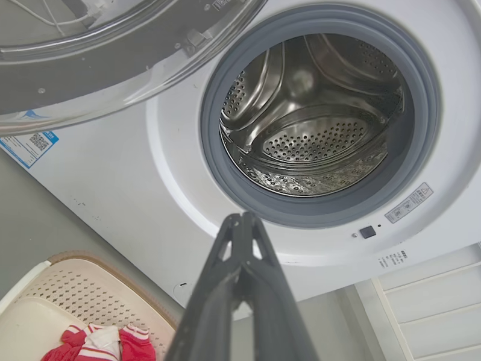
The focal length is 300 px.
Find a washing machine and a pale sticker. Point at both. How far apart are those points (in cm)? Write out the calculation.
Washing machine: at (403, 123), depth ≈ 44.3 cm
Pale sticker: at (422, 192), depth ≈ 47.5 cm
Offset across the image ≈ 11.4 cm
Depth offset = 47.5 - 44.3 = 3.2 cm
Total distance = √(offset across the image² + depth offset²) = √(11.4² + 3.2²) = 11.8 cm
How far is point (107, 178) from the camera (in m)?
0.520
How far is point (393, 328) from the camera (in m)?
1.869
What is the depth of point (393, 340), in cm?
187.2
